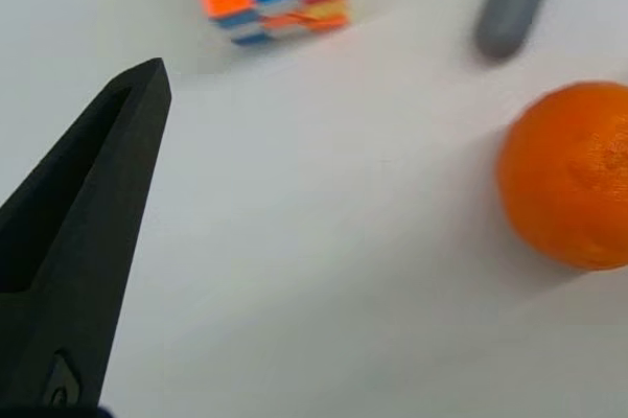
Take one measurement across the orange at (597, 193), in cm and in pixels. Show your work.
Actual size ≈ 6.9 cm
Opposite edges: (556, 91), (626, 263)
Size in pixels = √((626 - 556)² + (263 - 91)²) = 186 px
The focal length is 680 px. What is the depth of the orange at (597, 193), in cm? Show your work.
Depth = focal length × actual size / size in pixels = 680 × 6.9 / 186 = 25.2 cm
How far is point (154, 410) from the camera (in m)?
0.306
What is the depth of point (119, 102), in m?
0.108
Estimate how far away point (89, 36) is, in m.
0.335
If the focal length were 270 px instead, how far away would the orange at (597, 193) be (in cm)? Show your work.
Depth = focal length × actual size / size in pixels = 270 × 6.9 / 186 = 10.0 cm
